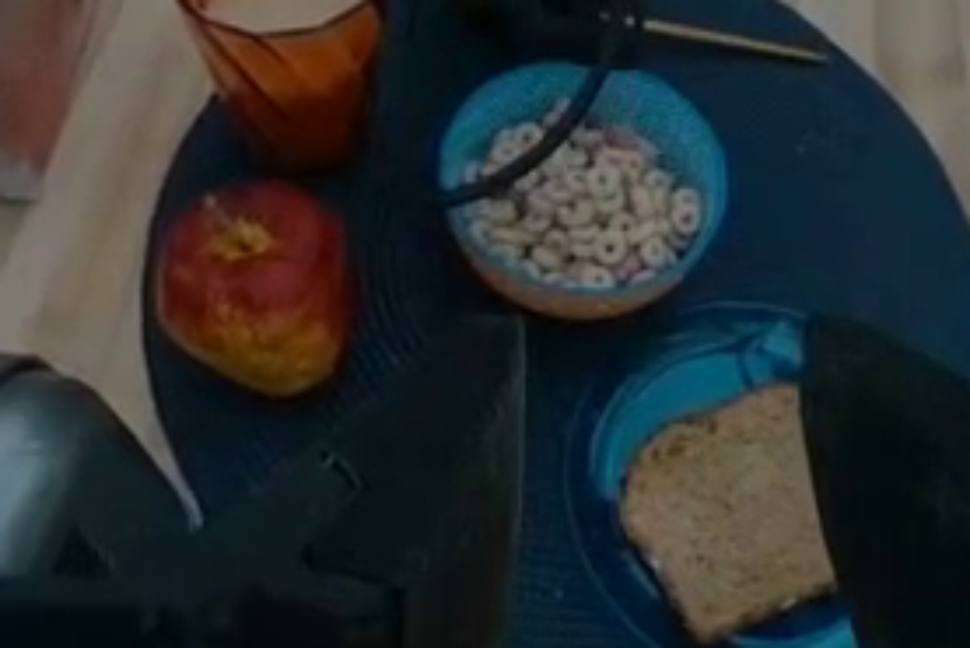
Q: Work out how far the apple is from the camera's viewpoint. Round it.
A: It's roughly 16 inches from the lens.
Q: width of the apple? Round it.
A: 3 inches wide.
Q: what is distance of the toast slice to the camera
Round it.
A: Approximately 18 inches.
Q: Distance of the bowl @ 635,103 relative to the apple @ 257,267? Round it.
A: Close to 7 inches.
